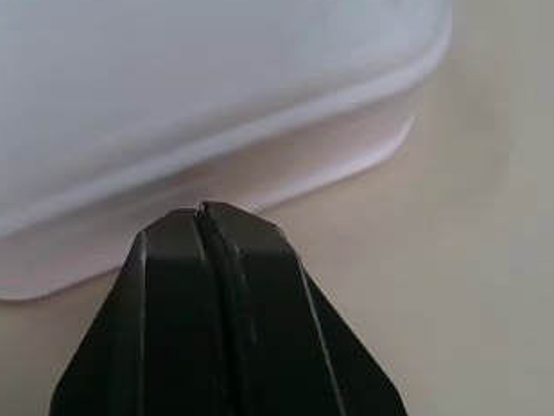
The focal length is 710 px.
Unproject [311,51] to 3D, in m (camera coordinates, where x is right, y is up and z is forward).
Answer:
(0.004, 0.021, 0.098)

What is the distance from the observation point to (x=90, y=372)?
0.062m

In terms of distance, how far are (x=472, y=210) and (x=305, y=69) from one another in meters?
0.042

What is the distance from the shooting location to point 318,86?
9.7cm

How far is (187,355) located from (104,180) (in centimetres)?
3.2

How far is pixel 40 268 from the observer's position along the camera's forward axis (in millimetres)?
95

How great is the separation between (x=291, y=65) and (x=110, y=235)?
0.034m

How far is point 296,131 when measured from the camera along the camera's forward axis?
0.100m

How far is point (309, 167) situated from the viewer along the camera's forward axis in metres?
0.114

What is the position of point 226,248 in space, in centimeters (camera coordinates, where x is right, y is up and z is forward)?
(-0.5, -0.4, 7.4)

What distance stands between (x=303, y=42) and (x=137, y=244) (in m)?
0.039

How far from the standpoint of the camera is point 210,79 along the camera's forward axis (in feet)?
0.311

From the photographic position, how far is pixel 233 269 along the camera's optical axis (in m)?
0.070

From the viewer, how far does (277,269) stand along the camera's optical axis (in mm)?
72

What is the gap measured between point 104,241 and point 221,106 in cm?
2.4

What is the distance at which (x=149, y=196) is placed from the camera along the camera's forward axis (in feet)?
0.298

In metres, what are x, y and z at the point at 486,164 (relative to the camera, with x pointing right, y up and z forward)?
(0.035, 0.008, 0.127)
